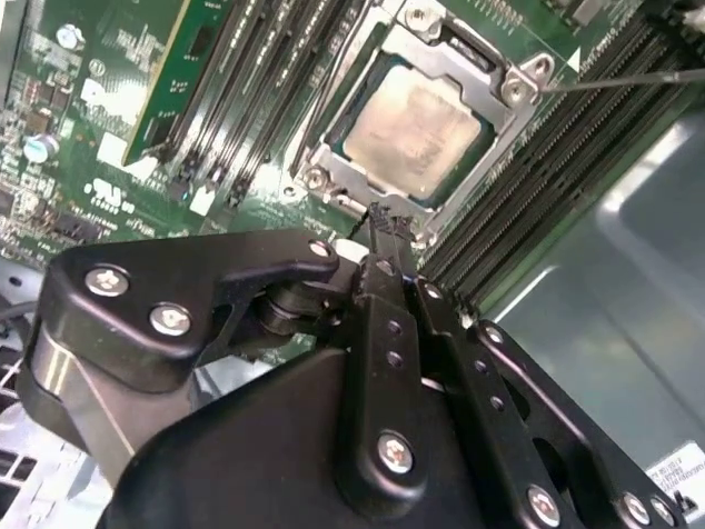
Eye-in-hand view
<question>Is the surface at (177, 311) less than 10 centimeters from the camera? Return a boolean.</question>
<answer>True</answer>
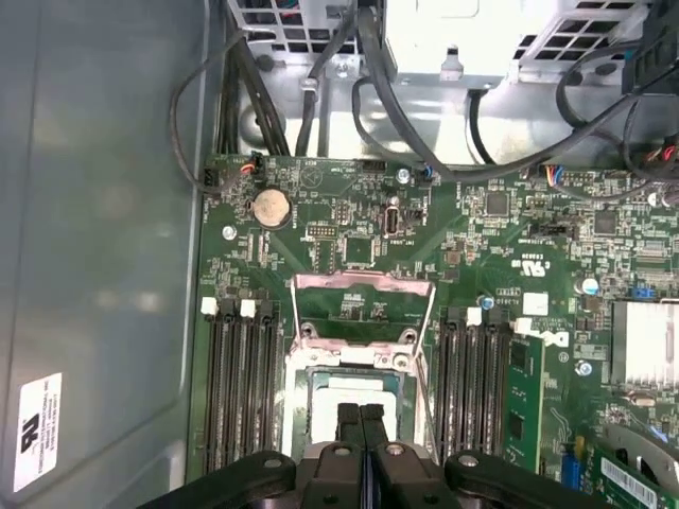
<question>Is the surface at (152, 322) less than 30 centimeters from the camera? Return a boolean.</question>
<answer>True</answer>
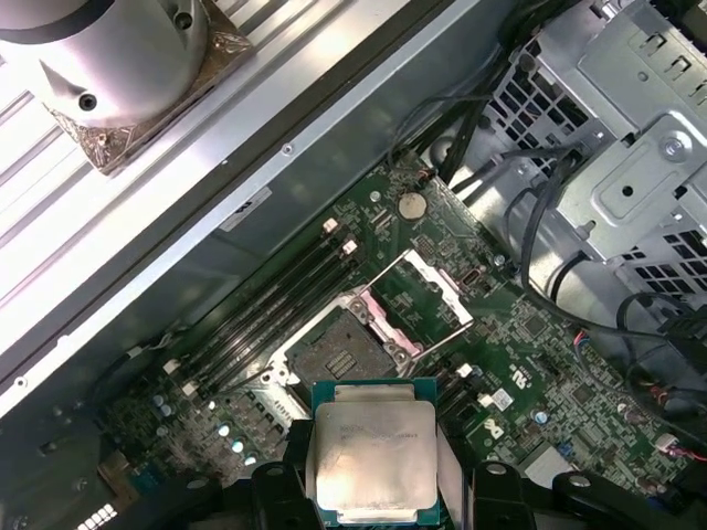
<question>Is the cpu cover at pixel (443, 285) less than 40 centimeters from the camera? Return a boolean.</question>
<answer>True</answer>
